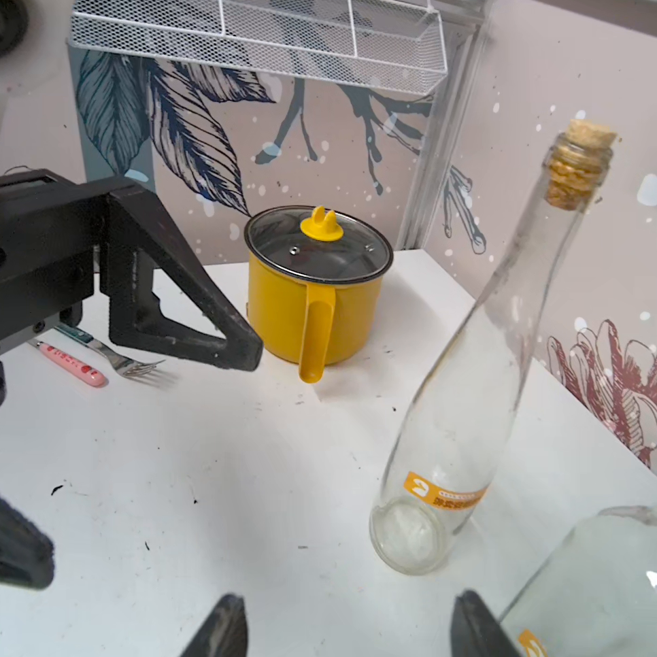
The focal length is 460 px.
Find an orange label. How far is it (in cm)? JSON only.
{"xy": [441, 498], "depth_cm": 32.0}
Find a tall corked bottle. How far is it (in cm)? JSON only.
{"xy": [458, 419], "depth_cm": 28.9}
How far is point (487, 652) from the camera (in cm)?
7.6
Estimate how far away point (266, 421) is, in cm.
48.3
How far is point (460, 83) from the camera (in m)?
0.73
